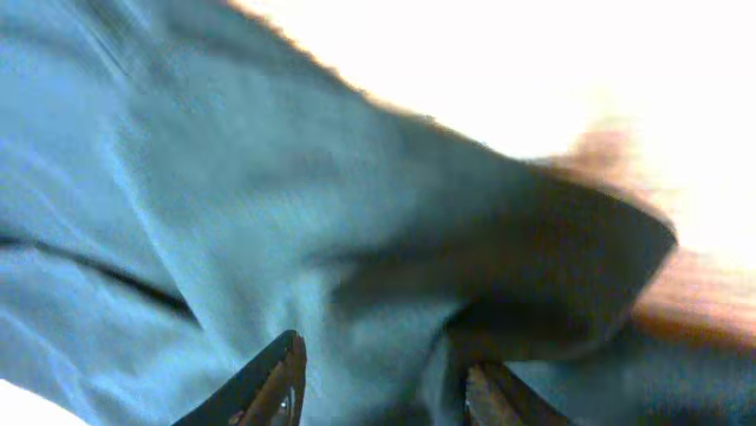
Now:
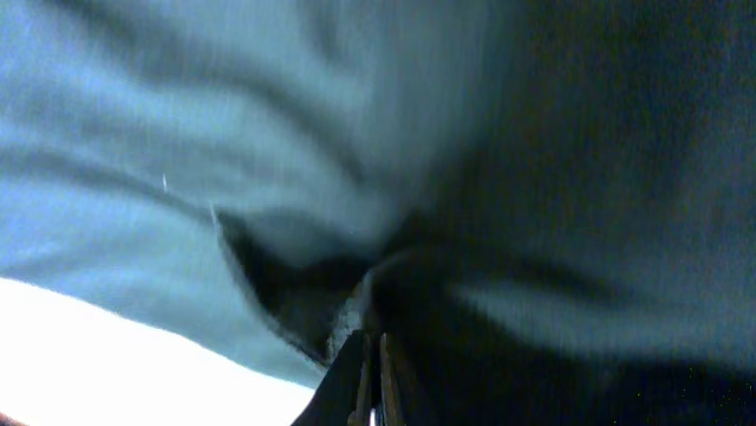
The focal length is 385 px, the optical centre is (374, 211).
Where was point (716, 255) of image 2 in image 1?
out of view
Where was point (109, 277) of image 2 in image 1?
out of view
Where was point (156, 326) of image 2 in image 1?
out of view
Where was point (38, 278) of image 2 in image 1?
out of view
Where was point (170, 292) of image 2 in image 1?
out of view
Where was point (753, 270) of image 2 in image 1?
out of view
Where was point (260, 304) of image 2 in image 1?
out of view
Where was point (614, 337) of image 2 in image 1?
out of view
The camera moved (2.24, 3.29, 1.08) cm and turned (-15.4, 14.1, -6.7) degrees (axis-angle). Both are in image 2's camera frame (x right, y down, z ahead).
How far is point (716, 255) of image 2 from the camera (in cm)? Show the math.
In image 1: out of view, so can't triangulate
Depth by eye ~ 12.4 cm
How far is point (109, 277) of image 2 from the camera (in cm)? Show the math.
In image 1: out of view, so can't triangulate
Depth by eye ~ 20.9 cm
